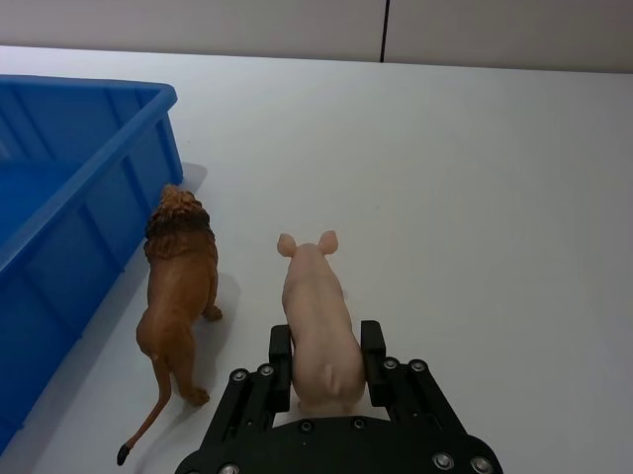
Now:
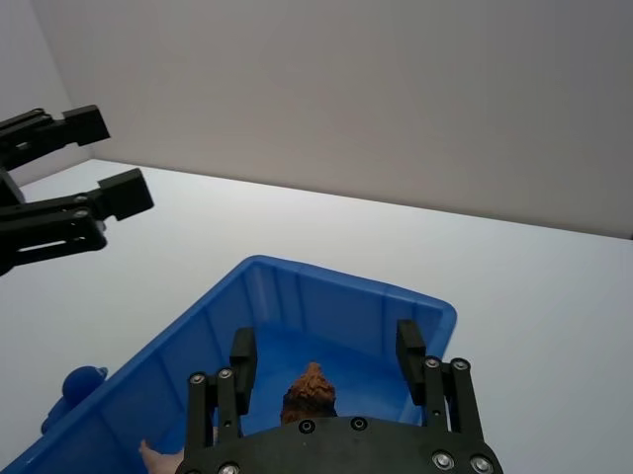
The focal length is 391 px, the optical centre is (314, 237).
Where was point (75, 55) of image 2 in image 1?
out of view
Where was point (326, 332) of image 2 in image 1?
[73, 154]
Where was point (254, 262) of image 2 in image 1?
out of view
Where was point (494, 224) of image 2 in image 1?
[263, 60]
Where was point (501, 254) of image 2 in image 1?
[265, 80]
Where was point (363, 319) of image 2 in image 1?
[99, 125]
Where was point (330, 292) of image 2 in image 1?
[56, 101]
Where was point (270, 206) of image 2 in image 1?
[23, 65]
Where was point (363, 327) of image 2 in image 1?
[103, 135]
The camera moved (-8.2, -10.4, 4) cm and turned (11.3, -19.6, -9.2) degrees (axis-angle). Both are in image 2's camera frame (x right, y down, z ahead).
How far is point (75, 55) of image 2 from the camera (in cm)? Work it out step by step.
Same point in image 1: out of view, so can't triangulate
Depth by eye ≈ 70.1 cm
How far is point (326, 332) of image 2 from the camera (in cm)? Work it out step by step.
Same point in image 1: (73, 154)
Lens distortion: small
Without the rotation = (73, 154) rotated by (-11.3, 19.6, 9.2) degrees = (242, 216)
Disparity in y = 216 − 332 = -116 px
Pixels from centre = 216 − 237 = -21 px
Depth = (focal length × move down − pixels from centre × move ahead) ÷ disparity = (391 × (-10.4) − (-21) × 4) ÷ (-116) = (-4066.4 − (-84)) ÷ (-116) = -3982.4 ÷ (-116) = 34.3 cm
